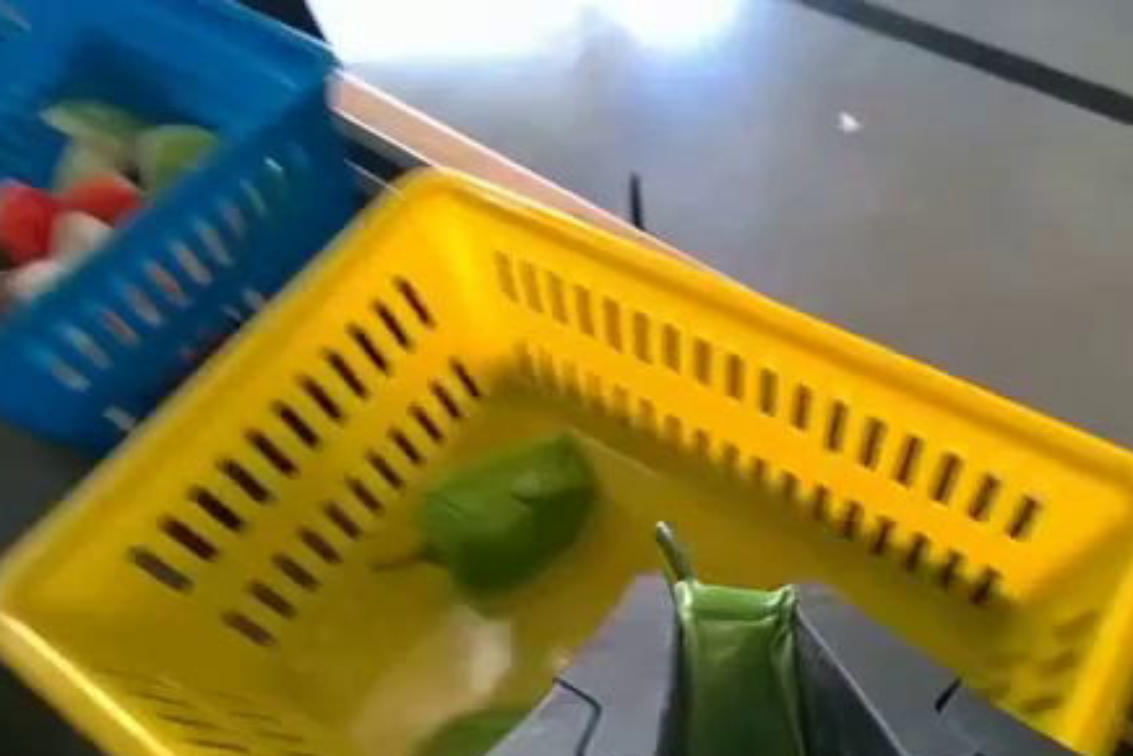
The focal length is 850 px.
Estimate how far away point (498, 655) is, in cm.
17.6
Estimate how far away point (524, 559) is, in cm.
17.7
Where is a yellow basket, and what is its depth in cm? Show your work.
Location: (925, 465)
Opposite edges: (77, 491), (1123, 451)
Size in the image = sqrt((1123 - 77)^2 + (491 - 451)^2) = 1047 px
Real size ≈ 16.7 cm
Distance = focal length * real size / size in the image = 850 * 16.7 / 1047 = 13.6 cm
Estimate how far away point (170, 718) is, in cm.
12.7
